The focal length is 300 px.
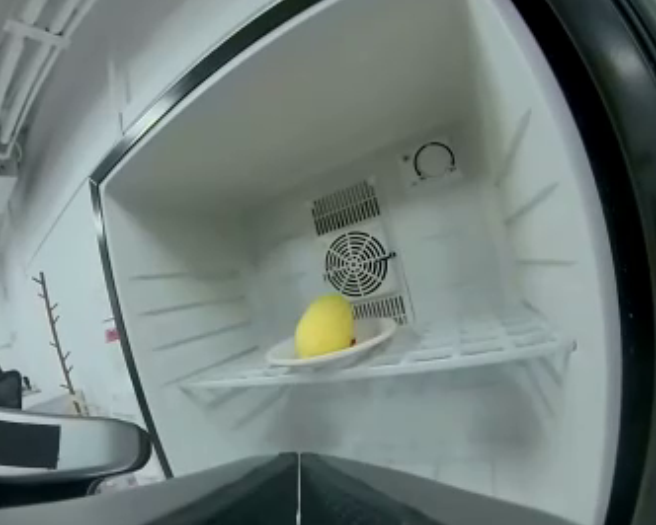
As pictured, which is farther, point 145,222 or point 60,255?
point 60,255

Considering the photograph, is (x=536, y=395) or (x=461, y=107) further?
(x=461, y=107)

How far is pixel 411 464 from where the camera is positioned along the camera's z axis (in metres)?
0.30

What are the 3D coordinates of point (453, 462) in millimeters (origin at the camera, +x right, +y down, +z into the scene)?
(145, 218, 277)

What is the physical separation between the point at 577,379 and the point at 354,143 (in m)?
0.30

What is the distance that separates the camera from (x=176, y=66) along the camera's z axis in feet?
3.79

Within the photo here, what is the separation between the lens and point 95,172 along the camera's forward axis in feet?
0.89

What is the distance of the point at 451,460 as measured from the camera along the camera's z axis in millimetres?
282

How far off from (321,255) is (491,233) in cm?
20.4

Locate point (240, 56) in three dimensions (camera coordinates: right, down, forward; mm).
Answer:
(-58, -145, 185)

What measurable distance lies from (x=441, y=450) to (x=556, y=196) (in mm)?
307

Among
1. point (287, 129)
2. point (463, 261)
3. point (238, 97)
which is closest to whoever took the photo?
point (238, 97)

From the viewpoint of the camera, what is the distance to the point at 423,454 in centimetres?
30.7

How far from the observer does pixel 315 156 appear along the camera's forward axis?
35.3 cm

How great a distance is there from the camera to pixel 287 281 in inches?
16.25

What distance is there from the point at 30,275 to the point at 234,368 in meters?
3.18

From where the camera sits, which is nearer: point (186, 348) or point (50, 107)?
point (186, 348)

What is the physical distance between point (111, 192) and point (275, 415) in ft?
1.20

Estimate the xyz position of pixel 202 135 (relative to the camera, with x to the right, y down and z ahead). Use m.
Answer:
(-0.111, -0.118, 0.251)

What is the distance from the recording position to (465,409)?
31.4cm

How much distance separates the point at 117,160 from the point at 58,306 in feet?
7.90

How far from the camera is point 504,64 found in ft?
0.47

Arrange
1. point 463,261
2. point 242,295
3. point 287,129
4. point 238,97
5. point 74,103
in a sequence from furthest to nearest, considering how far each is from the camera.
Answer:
point 74,103, point 242,295, point 463,261, point 287,129, point 238,97
